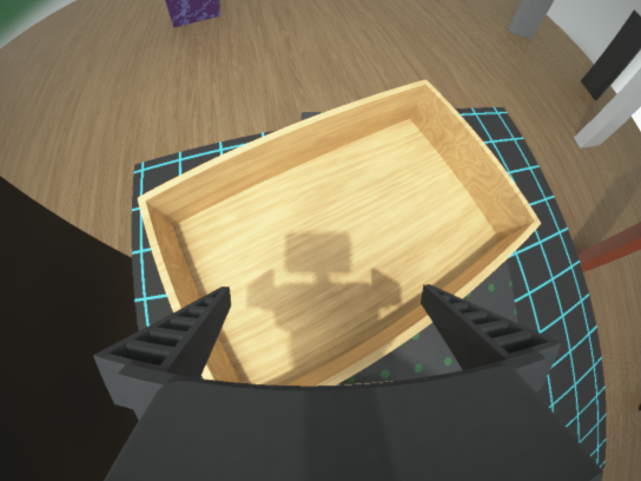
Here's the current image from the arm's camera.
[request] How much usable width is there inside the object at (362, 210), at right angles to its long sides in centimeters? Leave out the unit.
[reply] 21.6
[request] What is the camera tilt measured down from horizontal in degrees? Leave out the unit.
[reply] 72
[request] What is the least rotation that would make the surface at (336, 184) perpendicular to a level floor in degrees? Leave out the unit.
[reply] 90
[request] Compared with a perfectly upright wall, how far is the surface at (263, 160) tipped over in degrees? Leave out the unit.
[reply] 0
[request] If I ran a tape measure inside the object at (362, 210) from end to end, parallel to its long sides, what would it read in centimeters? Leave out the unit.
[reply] 35.6
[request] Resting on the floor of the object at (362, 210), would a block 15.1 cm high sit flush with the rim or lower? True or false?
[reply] false
